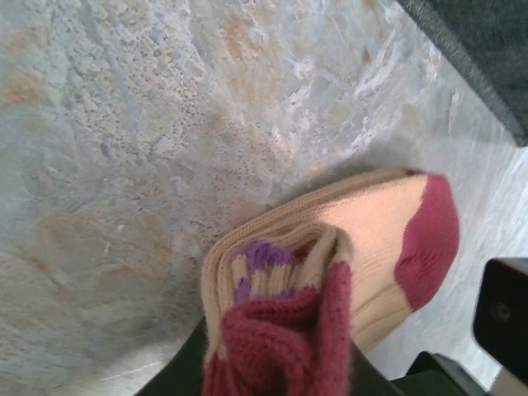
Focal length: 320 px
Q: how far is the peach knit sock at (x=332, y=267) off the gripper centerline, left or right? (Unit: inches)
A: right 0.7in
